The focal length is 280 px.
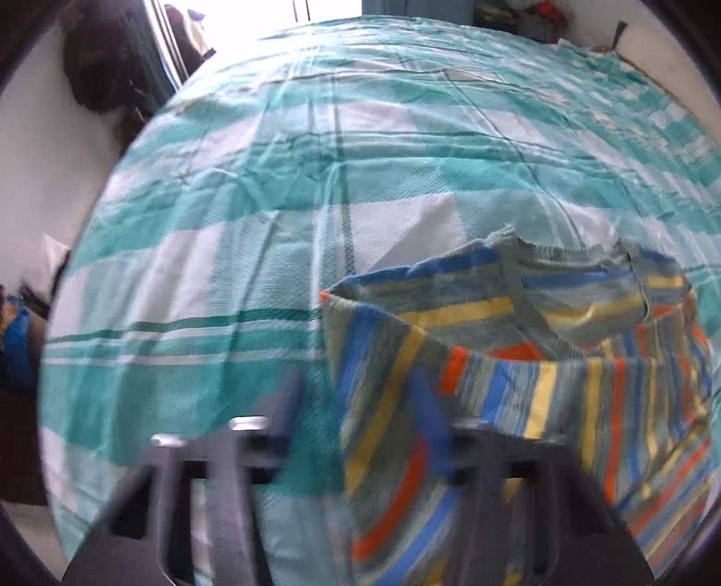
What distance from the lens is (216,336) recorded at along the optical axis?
142 mm

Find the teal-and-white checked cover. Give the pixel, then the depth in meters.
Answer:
(248, 203), 0.187 meters

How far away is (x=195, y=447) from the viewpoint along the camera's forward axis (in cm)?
6.6

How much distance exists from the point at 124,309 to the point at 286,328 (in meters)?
0.137

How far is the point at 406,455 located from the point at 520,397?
0.062m

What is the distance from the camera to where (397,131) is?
0.222 metres

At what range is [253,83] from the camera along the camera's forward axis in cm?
32.1

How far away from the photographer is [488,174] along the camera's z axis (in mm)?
191

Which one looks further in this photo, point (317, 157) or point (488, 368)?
point (317, 157)

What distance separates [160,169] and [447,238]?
31.2 centimetres

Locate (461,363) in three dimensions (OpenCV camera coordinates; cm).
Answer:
(4.9, 3.0, 12.1)

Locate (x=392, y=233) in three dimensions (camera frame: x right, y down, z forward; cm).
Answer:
(2.2, -4.0, 16.7)

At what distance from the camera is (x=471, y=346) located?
13.4cm

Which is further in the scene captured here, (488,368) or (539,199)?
(539,199)

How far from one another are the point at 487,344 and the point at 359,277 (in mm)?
78

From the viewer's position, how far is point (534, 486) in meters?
0.053

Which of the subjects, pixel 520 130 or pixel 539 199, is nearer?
pixel 539 199

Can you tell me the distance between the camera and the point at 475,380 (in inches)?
4.72
